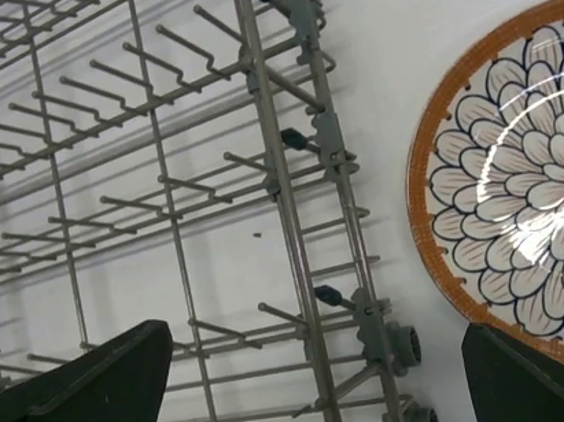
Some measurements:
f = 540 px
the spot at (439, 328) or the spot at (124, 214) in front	spot at (439, 328)
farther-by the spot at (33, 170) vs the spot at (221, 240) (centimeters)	9
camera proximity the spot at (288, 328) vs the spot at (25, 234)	spot at (288, 328)
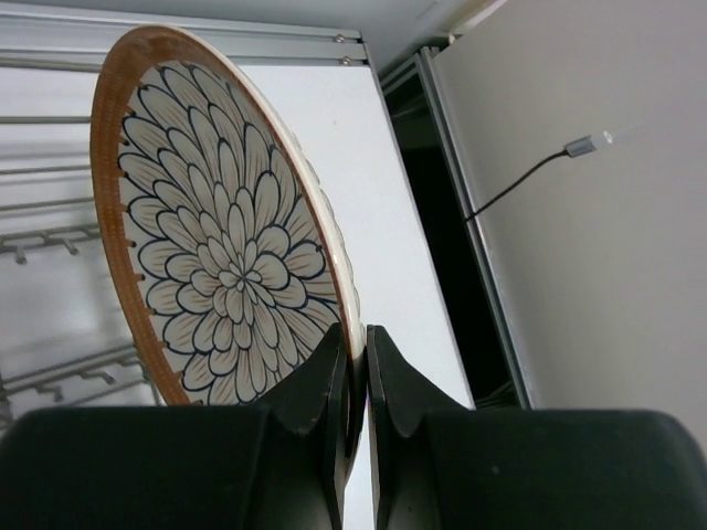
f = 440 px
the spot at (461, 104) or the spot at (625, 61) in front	spot at (625, 61)
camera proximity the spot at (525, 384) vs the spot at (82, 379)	spot at (82, 379)
